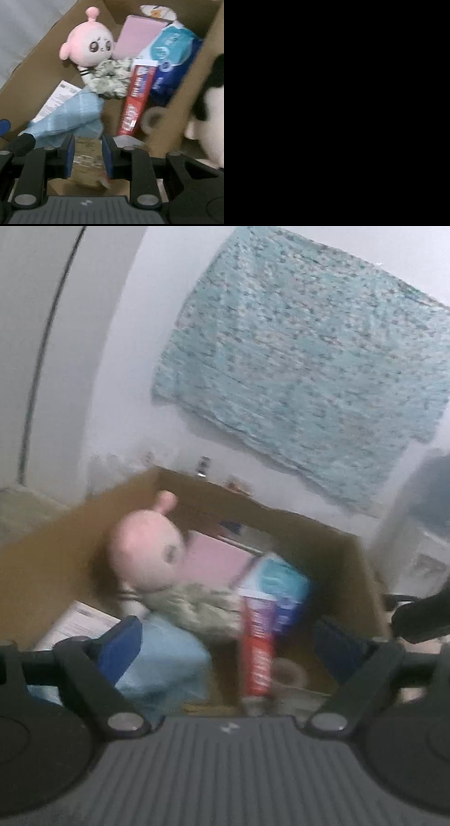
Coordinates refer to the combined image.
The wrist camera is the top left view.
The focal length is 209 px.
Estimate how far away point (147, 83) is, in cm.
31.3
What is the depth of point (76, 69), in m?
0.462
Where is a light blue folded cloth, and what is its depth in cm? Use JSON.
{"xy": [70, 118], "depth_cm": 34.2}
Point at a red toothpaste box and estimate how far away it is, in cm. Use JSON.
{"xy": [138, 102], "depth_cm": 31.1}
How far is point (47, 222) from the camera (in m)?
0.048
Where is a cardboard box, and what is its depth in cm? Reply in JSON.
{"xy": [17, 88], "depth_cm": 39.0}
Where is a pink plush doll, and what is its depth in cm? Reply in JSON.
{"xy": [91, 43], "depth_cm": 37.6}
